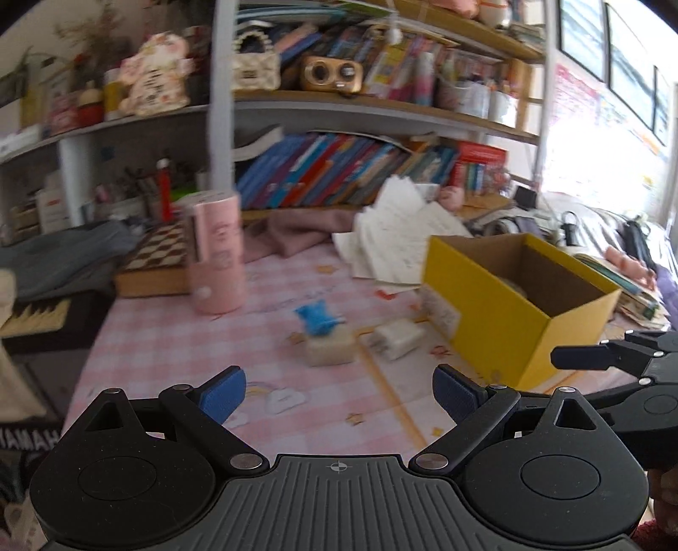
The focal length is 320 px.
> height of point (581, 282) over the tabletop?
Its height is 0.091 meters.
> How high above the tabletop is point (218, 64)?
It's 0.392 meters up.
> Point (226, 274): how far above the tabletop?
It's 0.062 meters up.
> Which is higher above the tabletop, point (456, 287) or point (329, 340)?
Point (456, 287) is higher.
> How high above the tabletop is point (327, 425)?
Its height is 0.000 meters.
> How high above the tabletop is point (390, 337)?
Its height is 0.026 meters.
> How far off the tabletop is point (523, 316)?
Its height is 0.103 meters.
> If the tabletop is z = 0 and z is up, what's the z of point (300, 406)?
Its height is 0.000 meters.
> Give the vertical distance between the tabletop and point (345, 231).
Its height is 0.031 meters.
